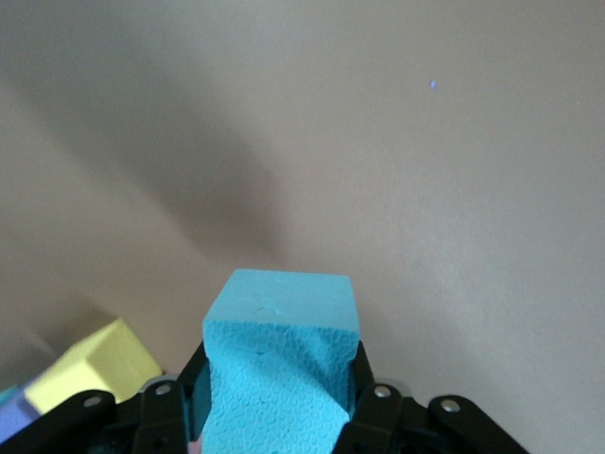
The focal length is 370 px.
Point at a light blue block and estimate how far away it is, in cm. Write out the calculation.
Position in the image: (282, 330)
Edge pixels: (210, 361), (350, 361)
Size in pixels = 350 - 210 = 140 px
Actual size: about 5.1 cm
Distance from the camera = focal length * actual size / size in pixels = 370 * 5.1 / 140 = 13.5 cm
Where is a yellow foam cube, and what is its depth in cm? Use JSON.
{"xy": [110, 359], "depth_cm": 28.7}
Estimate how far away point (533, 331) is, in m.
0.32
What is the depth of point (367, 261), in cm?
30.4
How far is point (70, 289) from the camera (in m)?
0.32
